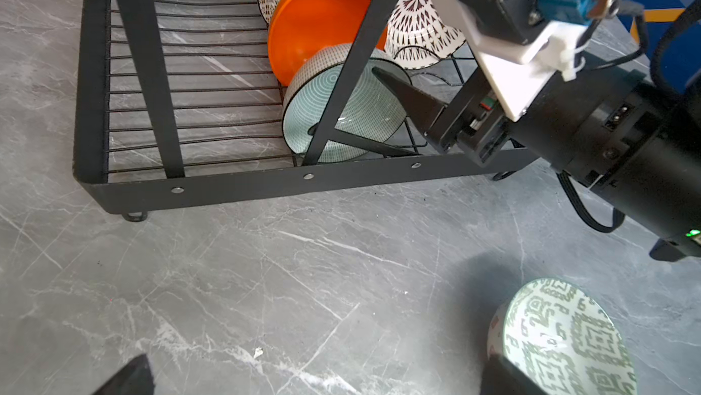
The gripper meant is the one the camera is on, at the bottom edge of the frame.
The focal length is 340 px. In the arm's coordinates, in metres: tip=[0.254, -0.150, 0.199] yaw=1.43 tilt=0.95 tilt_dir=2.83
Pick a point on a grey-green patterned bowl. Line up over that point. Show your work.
Grey-green patterned bowl: pixel (571, 362)
Where the gripper would land: (256, 368)
Gap right in the image ≈ 0.272 m
Gap up in the image ≈ 0.002 m
Image right, in the arm's axes = (cos(yaw), sin(yaw)) = (cos(1.43), sin(1.43)) = (0.140, 0.990)
Image up, in the arm's axes = (-sin(yaw), cos(yaw)) = (-0.990, 0.140)
Move = gap right * image right + gap up * image up = 0.272 * (0.140, 0.990) + 0.002 * (-0.990, 0.140) = (0.036, 0.270) m
Target = tip + move = (0.254, -0.150) + (0.036, 0.270) = (0.290, 0.120) m
Distance to move = sqrt(0.036^2 + 0.270^2) = 0.272 m
Lined up to begin with (within 0.02 m)? 0.272 >= 0.02, so no
